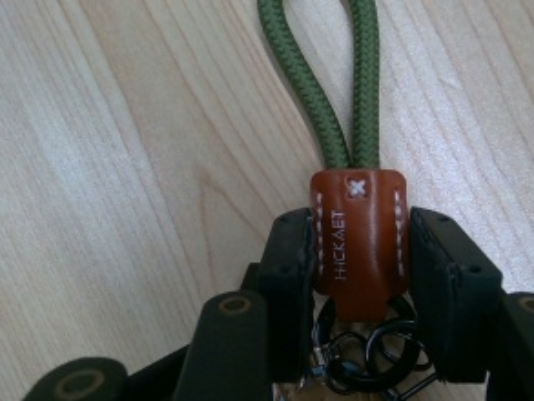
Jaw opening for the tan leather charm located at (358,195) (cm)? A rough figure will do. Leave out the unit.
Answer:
2
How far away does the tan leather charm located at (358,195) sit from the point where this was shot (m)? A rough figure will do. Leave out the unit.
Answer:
0.08
